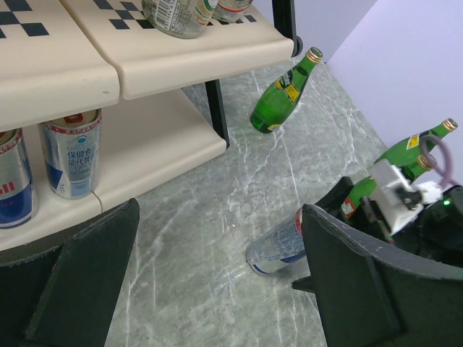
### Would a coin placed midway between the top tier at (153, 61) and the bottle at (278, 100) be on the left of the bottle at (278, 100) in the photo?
Yes.

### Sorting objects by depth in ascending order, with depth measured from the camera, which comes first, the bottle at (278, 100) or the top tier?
The top tier.

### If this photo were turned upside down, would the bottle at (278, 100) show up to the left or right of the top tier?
Left.

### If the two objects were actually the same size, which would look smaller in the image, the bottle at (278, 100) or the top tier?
The bottle.

